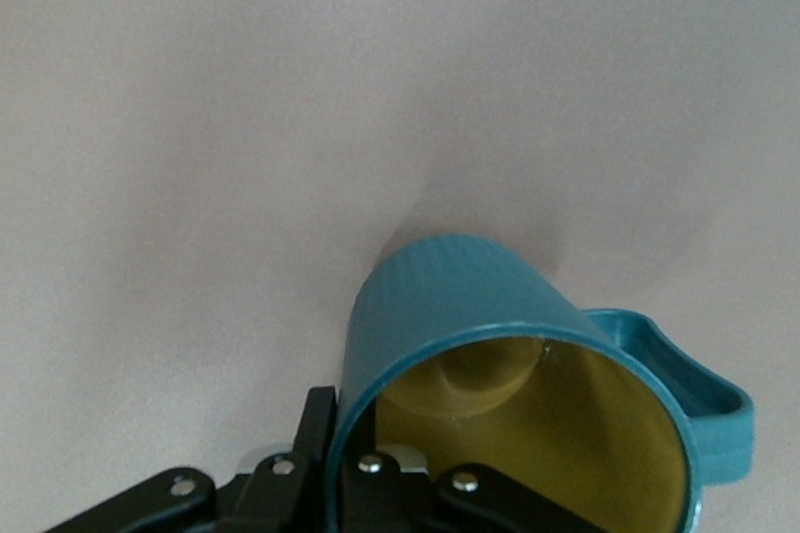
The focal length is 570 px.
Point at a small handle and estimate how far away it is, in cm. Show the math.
Location: (718, 406)
Edge pixels: (638, 314), (747, 470)
Apparent span = √((747 − 638)² + (470 − 314)²) = 190 px
True span ≈ 5.9 cm
Depth = focal length × true span / apparent span = 570 × 5.9 / 190 = 17.7 cm
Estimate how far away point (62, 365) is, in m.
0.234
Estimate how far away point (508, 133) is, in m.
0.206
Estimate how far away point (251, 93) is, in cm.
20.4
